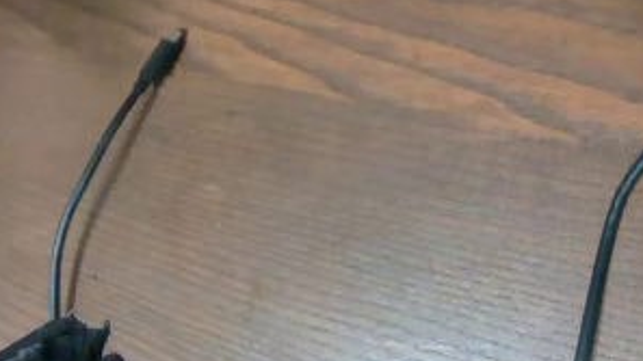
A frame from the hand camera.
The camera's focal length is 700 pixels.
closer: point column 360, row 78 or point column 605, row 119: Point column 605, row 119
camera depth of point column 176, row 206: 34.6 cm
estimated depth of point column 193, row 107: 34.9 cm
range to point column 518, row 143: 27.4 cm
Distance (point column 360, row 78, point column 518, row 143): 7.7 cm
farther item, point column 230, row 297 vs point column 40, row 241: Point column 40, row 241
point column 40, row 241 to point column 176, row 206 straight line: 8.4 cm
